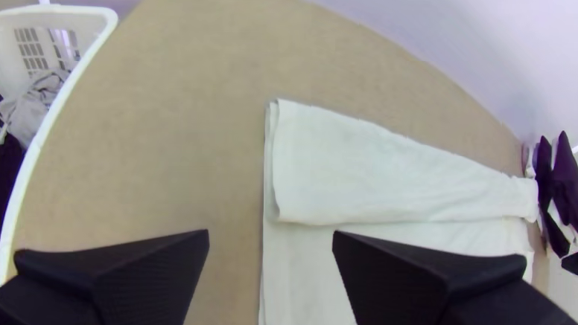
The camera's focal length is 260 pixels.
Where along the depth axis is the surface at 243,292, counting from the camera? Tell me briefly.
The camera sees the surface at 243,292 at a depth of 18.8 centimeters.
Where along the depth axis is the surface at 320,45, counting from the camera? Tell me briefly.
The camera sees the surface at 320,45 at a depth of 33.3 centimeters.
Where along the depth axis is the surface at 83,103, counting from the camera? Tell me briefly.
The camera sees the surface at 83,103 at a depth of 19.5 centimeters.
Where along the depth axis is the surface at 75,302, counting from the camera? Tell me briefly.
The camera sees the surface at 75,302 at a depth of 3.2 centimeters.
